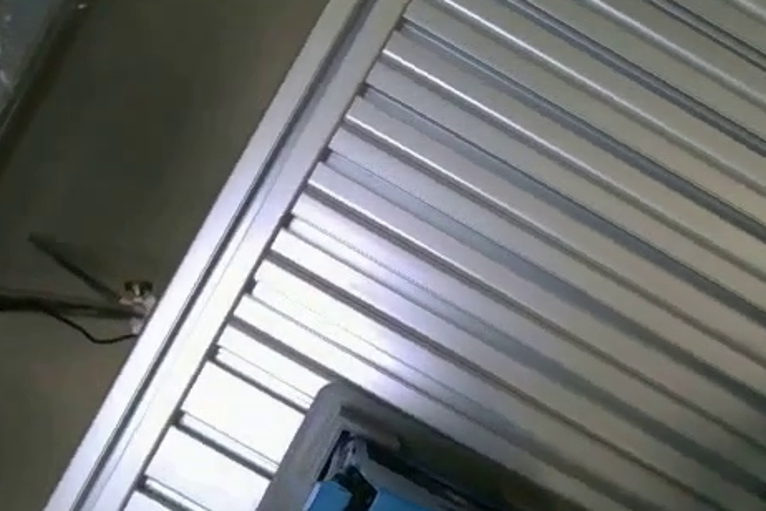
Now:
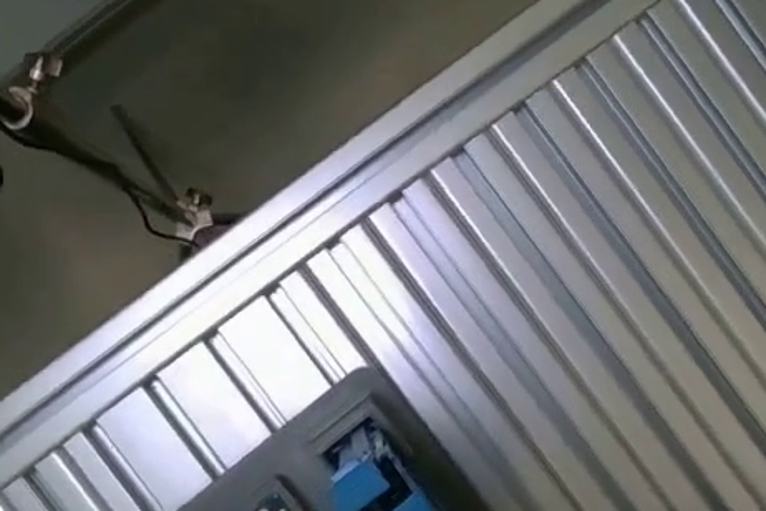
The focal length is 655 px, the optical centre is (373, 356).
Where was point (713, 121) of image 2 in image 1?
[545, 25]
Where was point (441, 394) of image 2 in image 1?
[407, 378]
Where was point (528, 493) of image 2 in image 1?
[525, 433]
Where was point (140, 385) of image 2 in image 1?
[134, 489]
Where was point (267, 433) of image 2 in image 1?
[267, 482]
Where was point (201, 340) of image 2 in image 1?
[171, 425]
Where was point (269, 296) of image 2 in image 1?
[214, 358]
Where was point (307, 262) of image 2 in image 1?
[235, 313]
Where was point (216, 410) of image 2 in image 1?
[212, 481]
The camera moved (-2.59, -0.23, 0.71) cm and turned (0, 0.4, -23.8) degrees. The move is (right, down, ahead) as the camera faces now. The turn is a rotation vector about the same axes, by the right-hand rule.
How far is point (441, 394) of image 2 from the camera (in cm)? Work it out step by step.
Same point in image 1: (407, 378)
Lens distortion: small
Corrected for the turn = (407, 378) rotated by (0, -0.4, 23.8) degrees = (391, 389)
Shift in x = 391 - 441 = -50 px
Pixels from centre = 391 - 373 = 18 px
Depth = (focal length * move right - pixels from centre * move ahead) / shift = (655 * (-2.59) - 18 * 0.71) / (-50) = (-1696.45 - 12.78) / (-50) = -1709.23 / (-50) = 34.2 cm
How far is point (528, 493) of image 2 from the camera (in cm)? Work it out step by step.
Same point in image 1: (525, 433)
Lens distortion: small
Corrected for the turn = (525, 433) rotated by (0, -0.4, 23.8) degrees = (476, 487)
Shift in x = 476 - 528 = -52 px
Pixels from centre = 476 - 373 = 103 px
Depth = (focal length * move right - pixels from centre * move ahead) / shift = (655 * (-2.59) - 103 * 0.71) / (-52) = (-1696.45 - 73.13) / (-52) = -1769.58 / (-52) = 34.0 cm
